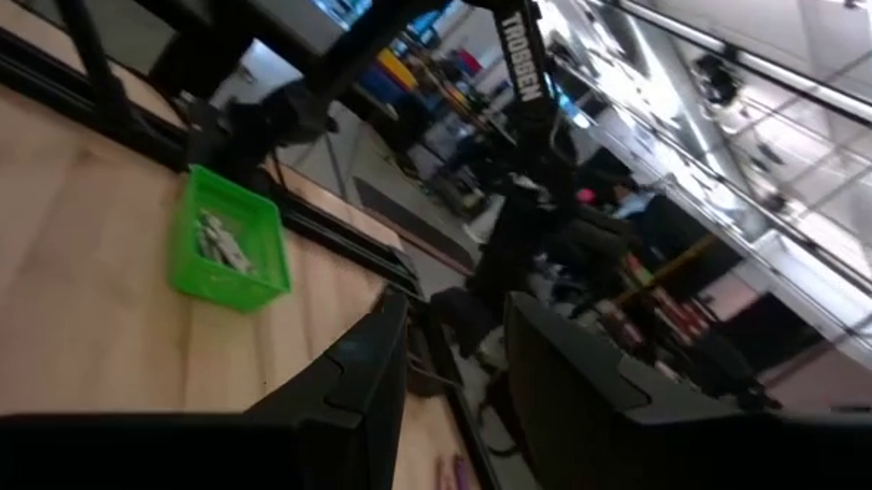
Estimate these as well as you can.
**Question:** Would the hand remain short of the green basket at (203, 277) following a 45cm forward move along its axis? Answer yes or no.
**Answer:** No.

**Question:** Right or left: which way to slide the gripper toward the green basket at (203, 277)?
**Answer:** I'd say left.

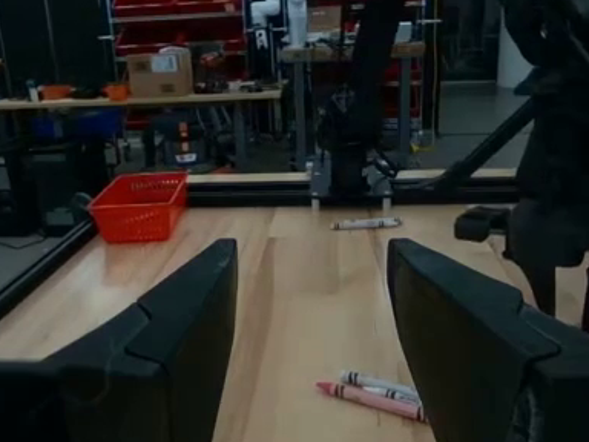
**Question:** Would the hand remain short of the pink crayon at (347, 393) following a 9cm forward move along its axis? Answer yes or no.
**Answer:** Yes.

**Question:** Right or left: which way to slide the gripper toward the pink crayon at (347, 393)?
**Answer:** I'd say right.

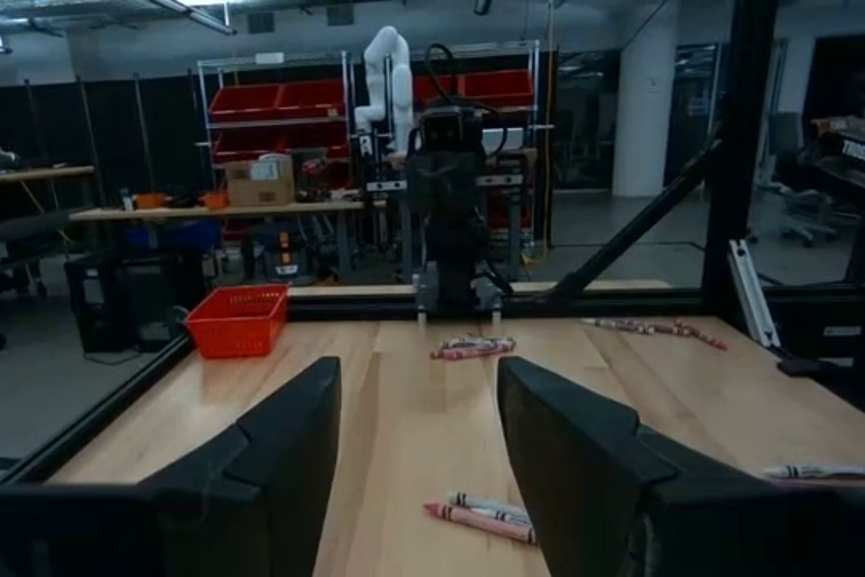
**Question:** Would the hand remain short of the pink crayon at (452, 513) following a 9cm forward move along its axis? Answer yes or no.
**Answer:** Yes.

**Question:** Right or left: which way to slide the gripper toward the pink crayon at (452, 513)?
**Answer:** I'd say right.

